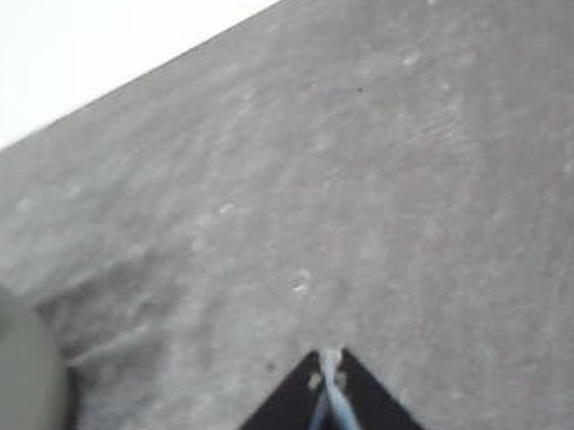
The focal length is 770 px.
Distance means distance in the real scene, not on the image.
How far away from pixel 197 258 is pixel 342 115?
0.13 m

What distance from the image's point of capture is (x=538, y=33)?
0.44 metres

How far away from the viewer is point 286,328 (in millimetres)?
362

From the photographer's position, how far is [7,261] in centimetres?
64.1

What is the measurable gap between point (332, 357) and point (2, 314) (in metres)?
0.16

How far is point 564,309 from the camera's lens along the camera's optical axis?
0.28 m

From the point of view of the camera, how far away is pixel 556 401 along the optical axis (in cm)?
24.9

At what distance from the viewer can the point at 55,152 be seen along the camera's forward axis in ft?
2.67

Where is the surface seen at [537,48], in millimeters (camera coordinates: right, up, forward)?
(140, 93, 425)

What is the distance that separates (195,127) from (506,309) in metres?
0.40

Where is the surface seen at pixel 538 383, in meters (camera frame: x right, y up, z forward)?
(0.086, -0.057, 0.258)

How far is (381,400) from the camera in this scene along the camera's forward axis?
10.8cm

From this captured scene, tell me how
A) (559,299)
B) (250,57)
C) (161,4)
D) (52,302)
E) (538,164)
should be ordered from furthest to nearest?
1. (161,4)
2. (250,57)
3. (52,302)
4. (538,164)
5. (559,299)

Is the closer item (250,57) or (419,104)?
(419,104)

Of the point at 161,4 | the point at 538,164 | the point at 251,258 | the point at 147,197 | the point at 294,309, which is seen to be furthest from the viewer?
the point at 161,4

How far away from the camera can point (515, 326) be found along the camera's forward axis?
0.28m

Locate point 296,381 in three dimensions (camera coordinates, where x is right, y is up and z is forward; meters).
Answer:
(0.001, -0.025, 0.113)

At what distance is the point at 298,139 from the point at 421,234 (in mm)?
174

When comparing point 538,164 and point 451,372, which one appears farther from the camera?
point 538,164

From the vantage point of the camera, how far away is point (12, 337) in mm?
368

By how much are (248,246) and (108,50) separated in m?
0.49

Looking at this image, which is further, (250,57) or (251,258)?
(250,57)

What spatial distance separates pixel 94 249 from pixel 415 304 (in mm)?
306
